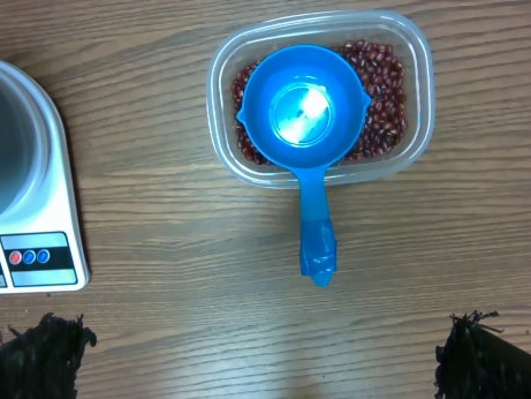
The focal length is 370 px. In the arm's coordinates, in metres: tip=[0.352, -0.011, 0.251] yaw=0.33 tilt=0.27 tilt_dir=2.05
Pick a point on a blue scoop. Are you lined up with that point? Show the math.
Blue scoop: pixel (306, 100)
Where the gripper would land: (279, 198)
Error right in the picture ≈ 0.022 m
Error up in the picture ≈ 0.085 m
Picture right, in the arm's axes = (cos(yaw), sin(yaw)) = (cos(0.33), sin(0.33)) = (0.946, 0.324)
Picture up, in the arm's axes = (-sin(yaw), cos(yaw)) = (-0.324, 0.946)
Move = error right × picture right + error up × picture up = 0.022 × (0.946, 0.324) + 0.085 × (-0.324, 0.946) = (-0.007, 0.088) m
Goal = tip + move = (0.352, -0.011) + (-0.007, 0.088) = (0.345, 0.077) m
Length of the move = √((-0.007)² + 0.088²) = 0.088 m
Lined up (within 0.02 m)? 0.088 ≥ 0.02, so no
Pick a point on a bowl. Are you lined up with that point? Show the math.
Bowl: pixel (327, 28)
Where the gripper would land: (279, 198)
Error right in the picture ≈ 0.033 m
Error up in the picture ≈ 0.131 m
Picture right, in the arm's axes = (cos(yaw), sin(yaw)) = (cos(0.33), sin(0.33)) = (0.946, 0.324)
Picture up, in the arm's axes = (-sin(yaw), cos(yaw)) = (-0.324, 0.946)
Move = error right × picture right + error up × picture up = 0.033 × (0.946, 0.324) + 0.131 × (-0.324, 0.946) = (-0.011, 0.135) m
Goal = tip + move = (0.352, -0.011) + (-0.011, 0.135) = (0.341, 0.124) m
Length of the move = √((-0.011)² + 0.135²) = 0.135 m
Lined up (within 0.02 m)? 0.135 ≥ 0.02, so no
